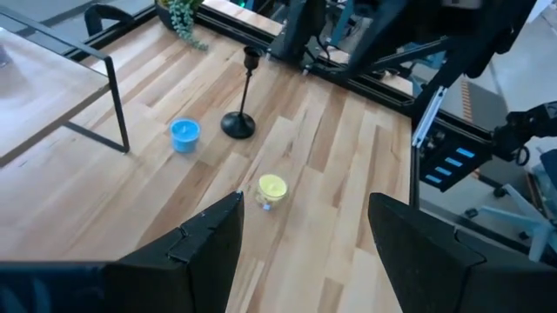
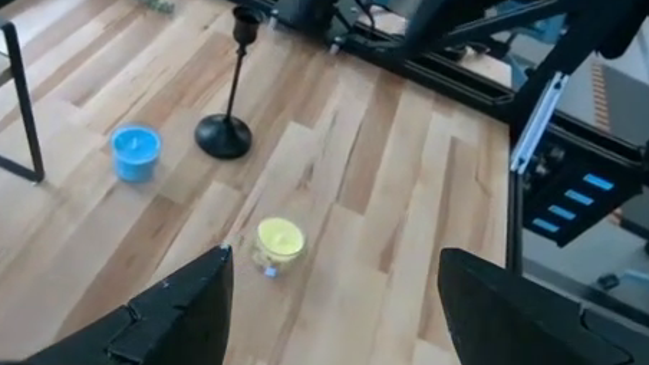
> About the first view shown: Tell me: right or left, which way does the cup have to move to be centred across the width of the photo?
right
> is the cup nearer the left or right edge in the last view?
left
